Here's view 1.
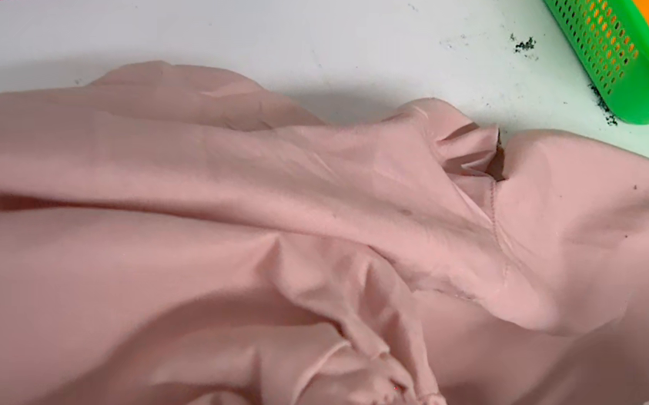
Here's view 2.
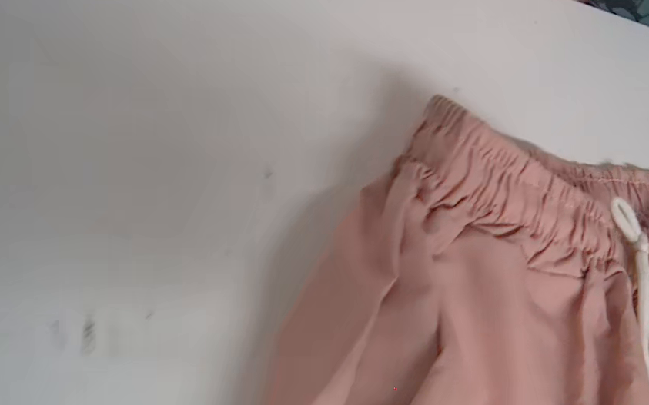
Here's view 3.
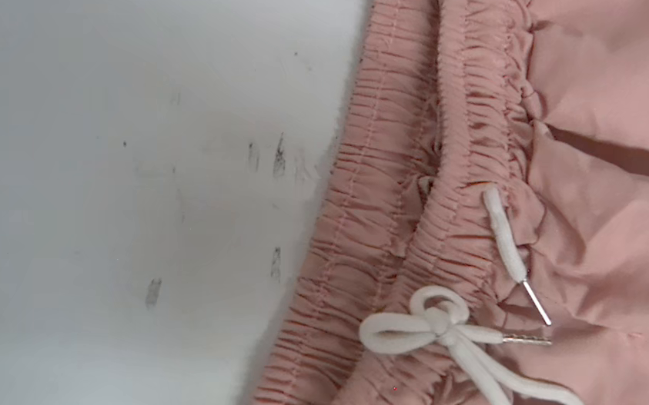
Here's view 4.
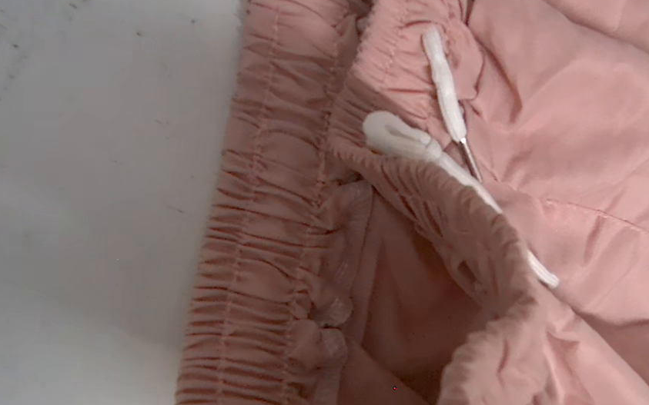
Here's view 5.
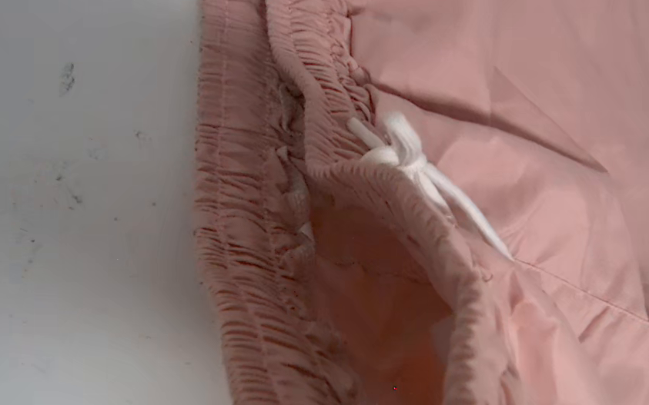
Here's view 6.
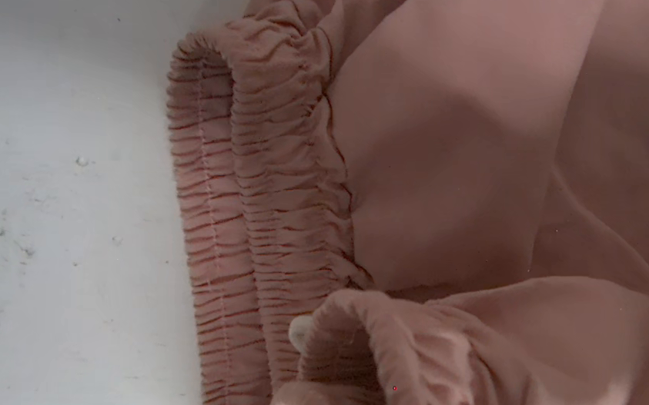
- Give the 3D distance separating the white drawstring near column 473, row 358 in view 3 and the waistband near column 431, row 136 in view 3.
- 80 mm or so.
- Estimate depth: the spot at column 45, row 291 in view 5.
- The spot at column 45, row 291 in view 5 sits about 199 mm away.
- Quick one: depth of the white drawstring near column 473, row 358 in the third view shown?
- The camera is 159 mm from the white drawstring near column 473, row 358 in the third view shown.
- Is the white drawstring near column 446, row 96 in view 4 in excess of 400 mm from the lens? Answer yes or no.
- No
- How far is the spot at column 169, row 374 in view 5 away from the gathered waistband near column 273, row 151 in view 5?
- That's roughly 92 mm.
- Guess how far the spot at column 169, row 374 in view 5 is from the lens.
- Roughly 207 mm.
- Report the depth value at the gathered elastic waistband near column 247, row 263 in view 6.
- I'd say 189 mm.
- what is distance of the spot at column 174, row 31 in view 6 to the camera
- Roughly 199 mm.
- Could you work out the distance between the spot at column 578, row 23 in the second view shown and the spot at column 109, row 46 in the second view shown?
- The distance is about 268 mm.
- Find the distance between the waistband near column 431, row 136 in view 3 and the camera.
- That's 196 mm.
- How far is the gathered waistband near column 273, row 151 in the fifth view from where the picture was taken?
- Maybe 223 mm.
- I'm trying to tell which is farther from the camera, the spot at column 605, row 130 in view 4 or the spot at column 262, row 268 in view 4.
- Farther: the spot at column 605, row 130 in view 4
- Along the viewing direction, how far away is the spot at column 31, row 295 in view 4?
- Estimated at 135 mm.
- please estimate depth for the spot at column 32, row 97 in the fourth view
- It's about 139 mm away.
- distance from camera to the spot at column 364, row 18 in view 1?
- Roughly 488 mm from the viewpoint.
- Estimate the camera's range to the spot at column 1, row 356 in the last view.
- I'd say 191 mm.
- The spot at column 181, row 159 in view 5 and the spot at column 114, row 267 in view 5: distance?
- Around 49 mm.
